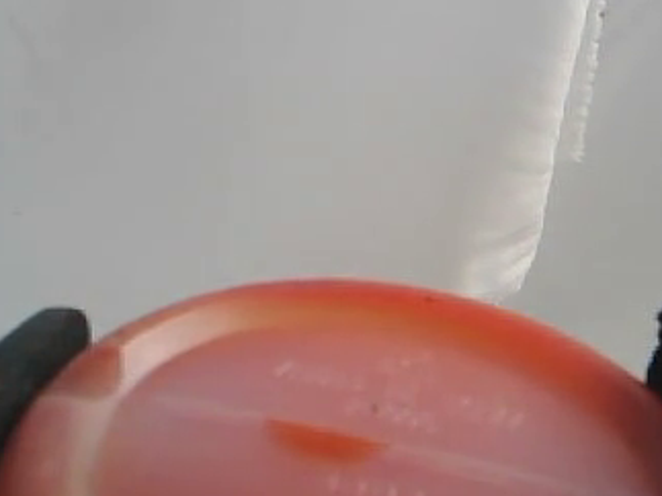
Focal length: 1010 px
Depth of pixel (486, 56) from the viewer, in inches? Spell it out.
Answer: sixteen inches
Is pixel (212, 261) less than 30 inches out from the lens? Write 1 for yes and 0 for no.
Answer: 1
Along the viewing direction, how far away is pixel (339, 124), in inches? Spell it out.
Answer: seventeen inches
